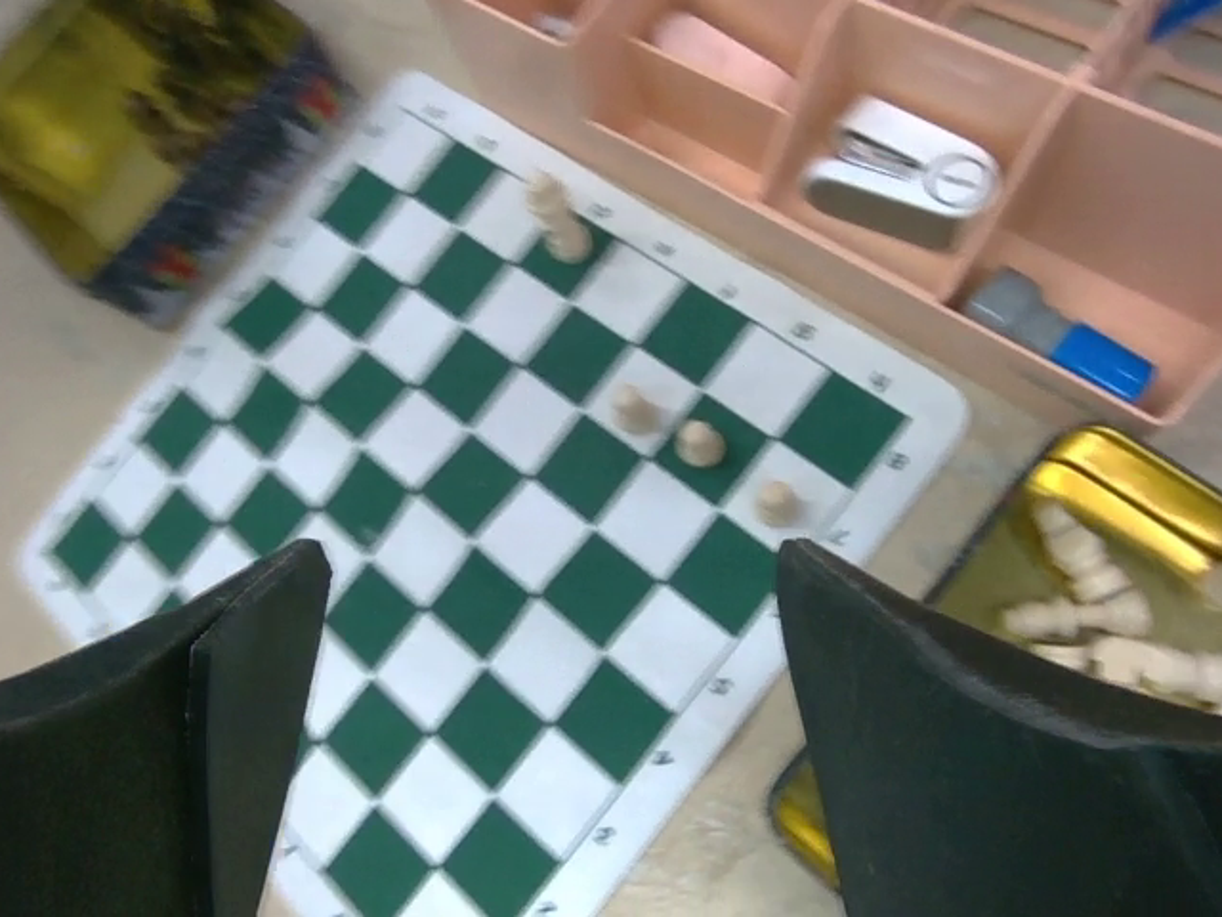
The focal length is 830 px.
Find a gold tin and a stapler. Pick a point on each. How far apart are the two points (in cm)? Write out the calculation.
Gold tin: at (1171, 524), depth ≈ 27.4 cm
Stapler: at (905, 182), depth ≈ 29.4 cm
Difference across the image ≈ 14.5 cm
Depth difference = 29.4 - 27.4 = 2.0 cm
Total distance = sqrt(difference across the image^2 + depth difference^2) = sqrt(14.5^2 + 2.0^2) = 14.6 cm
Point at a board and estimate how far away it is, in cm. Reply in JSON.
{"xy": [373, 415], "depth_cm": 39.0}
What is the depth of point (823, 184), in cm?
30.7
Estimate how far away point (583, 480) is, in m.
0.355
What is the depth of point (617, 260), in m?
0.375
